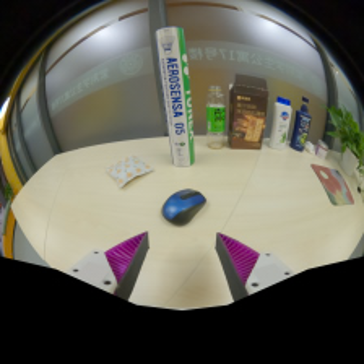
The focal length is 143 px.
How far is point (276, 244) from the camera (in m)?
0.196
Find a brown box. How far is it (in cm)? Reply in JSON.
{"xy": [247, 112], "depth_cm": 36.4}
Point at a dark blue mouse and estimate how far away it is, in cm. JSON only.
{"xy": [184, 205], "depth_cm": 25.2}
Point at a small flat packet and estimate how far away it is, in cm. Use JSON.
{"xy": [131, 169], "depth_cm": 36.9}
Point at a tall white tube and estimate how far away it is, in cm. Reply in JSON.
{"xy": [173, 98], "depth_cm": 27.5}
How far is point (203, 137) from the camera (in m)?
0.545
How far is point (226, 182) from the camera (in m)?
0.334
